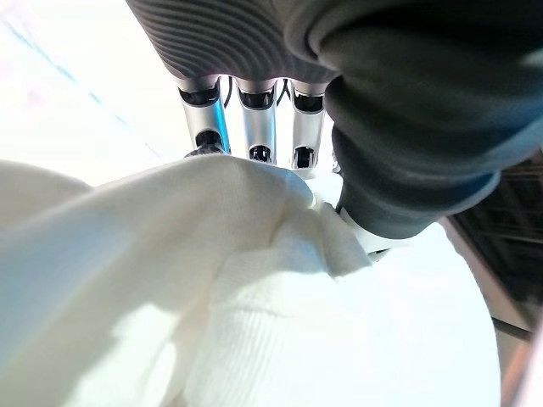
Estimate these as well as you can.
### What's the depth to the surface at (x=200, y=52)? Answer in inches. Number only.
3.7

### What's the depth to the surface at (x=129, y=331)? Answer in inches. Number only.
3.3

### What's the depth to the surface at (x=67, y=227)? Answer in inches. Number only.
3.7

### What's the depth to the surface at (x=343, y=127)? Answer in inches. Number only.
2.7

### What's the depth to the surface at (x=311, y=145)? Answer in inches. Number only.
6.2

